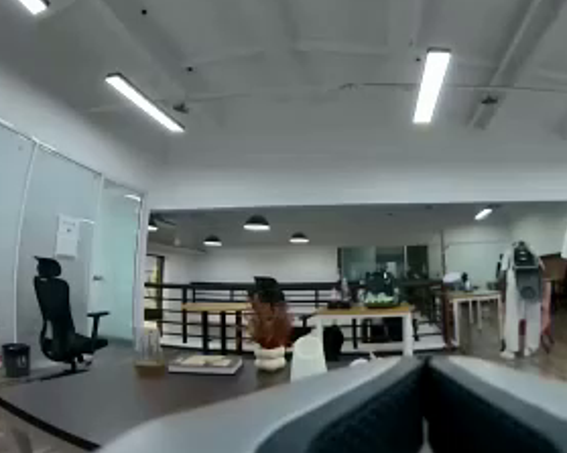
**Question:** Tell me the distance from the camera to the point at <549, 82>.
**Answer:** 2.53 m.

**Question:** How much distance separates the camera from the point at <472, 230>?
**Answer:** 4.53 m.

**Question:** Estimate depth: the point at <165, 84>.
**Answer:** 4.05 m.

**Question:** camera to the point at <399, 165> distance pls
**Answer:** 4.03 m.

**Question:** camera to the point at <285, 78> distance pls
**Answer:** 3.85 m.

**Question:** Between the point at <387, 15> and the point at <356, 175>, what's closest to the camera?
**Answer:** The point at <387, 15>.

